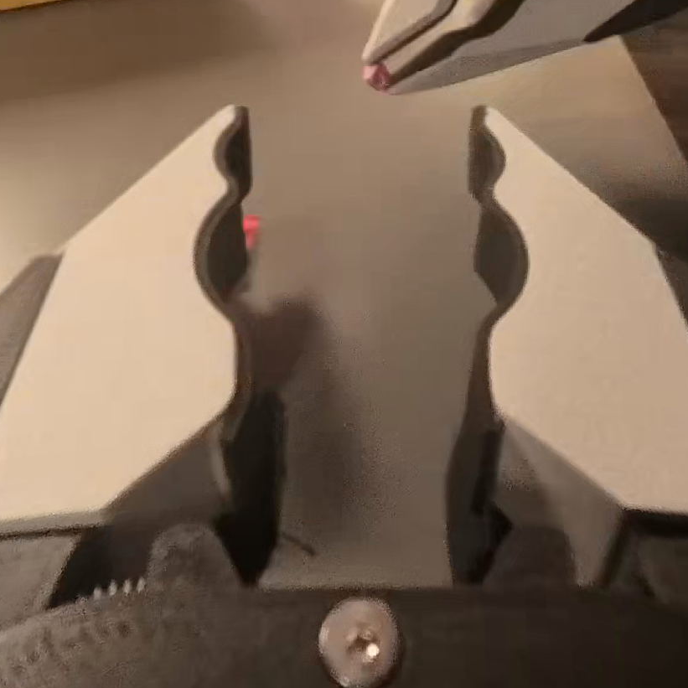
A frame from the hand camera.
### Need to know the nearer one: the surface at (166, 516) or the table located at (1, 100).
surface at (166, 516)

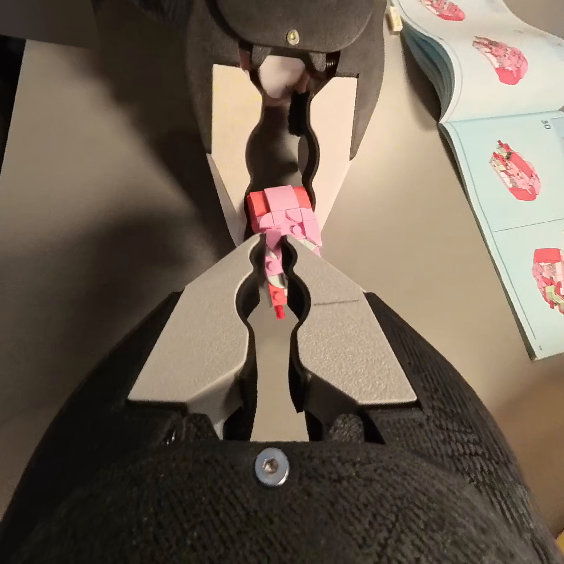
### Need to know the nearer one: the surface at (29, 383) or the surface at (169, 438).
surface at (169, 438)

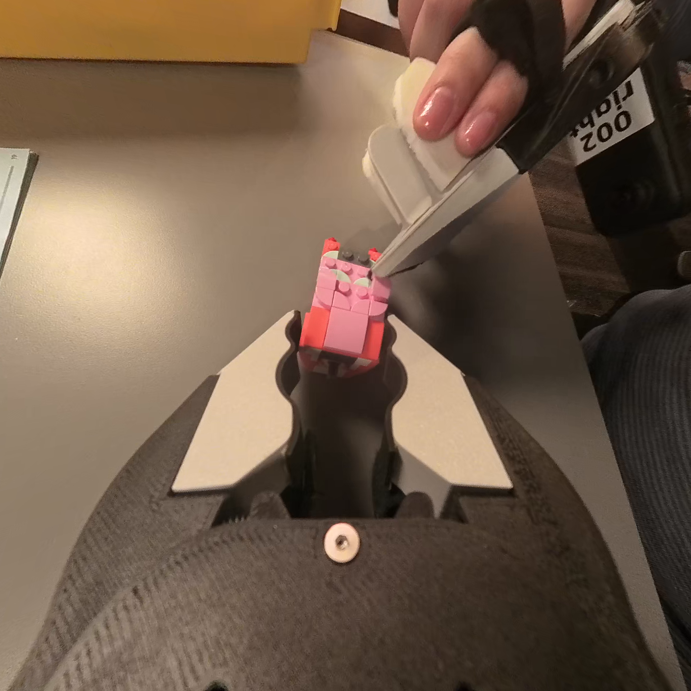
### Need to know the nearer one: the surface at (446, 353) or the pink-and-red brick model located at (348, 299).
pink-and-red brick model located at (348, 299)

